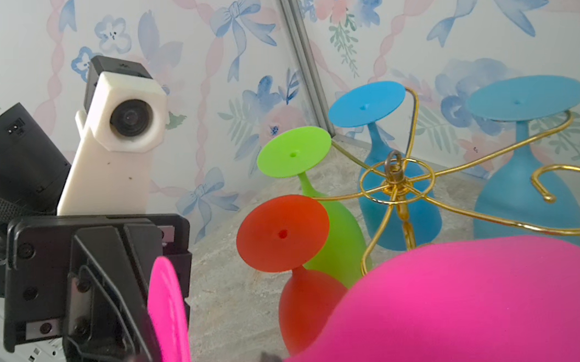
What's the range from the camera to the rack at pixel 395,177?
33.8 cm
Find the distance between the surface at 311,116 and the camera.
105.4 cm
